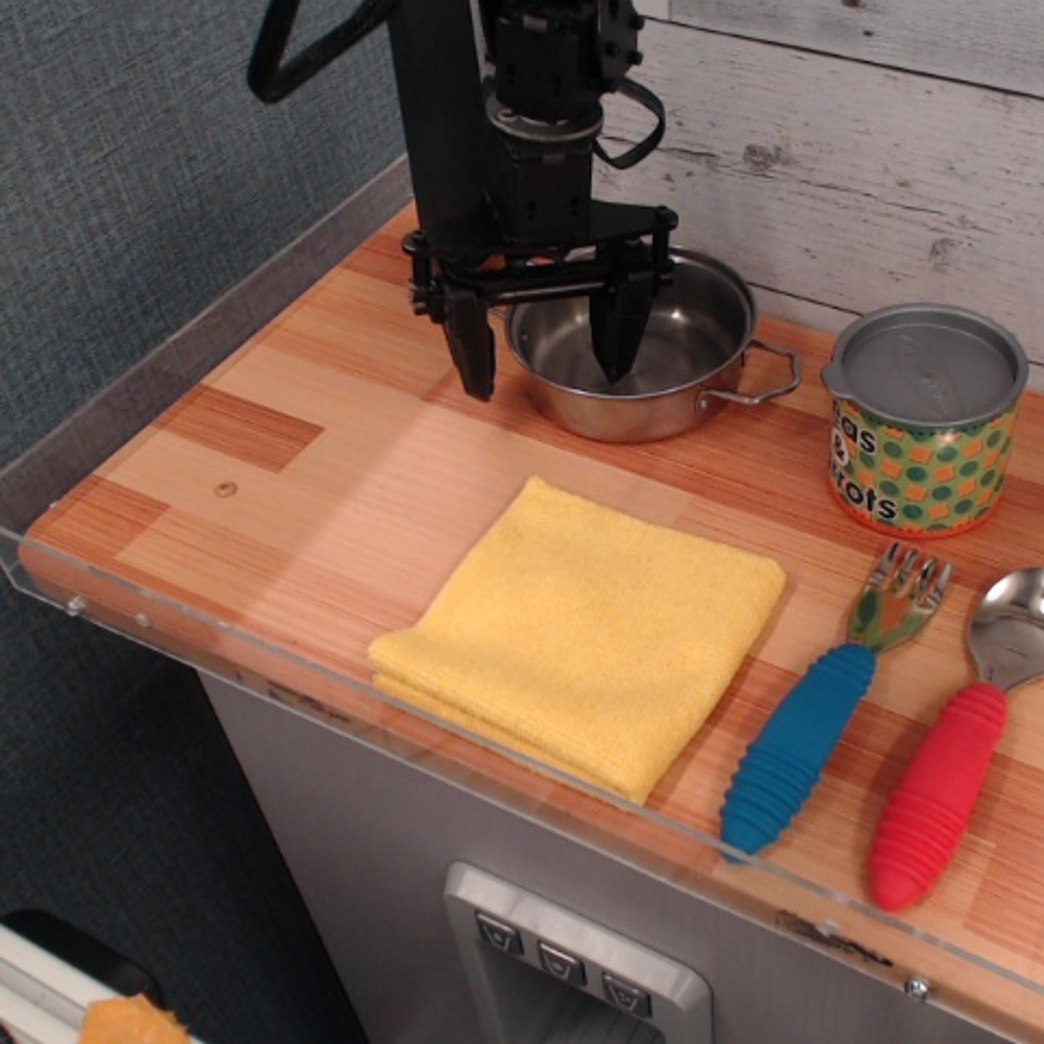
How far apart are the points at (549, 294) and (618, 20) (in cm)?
10.6
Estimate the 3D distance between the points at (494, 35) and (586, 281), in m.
0.095
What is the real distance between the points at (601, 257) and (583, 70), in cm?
8.3
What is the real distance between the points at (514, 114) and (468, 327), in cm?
7.9
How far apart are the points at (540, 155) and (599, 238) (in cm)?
4.1
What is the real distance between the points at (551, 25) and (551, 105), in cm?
2.7
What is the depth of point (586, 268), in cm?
49.7
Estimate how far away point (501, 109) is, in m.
0.445
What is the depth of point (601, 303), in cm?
51.9
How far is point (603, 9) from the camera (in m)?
0.415
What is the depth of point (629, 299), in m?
0.498
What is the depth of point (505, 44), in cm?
43.0
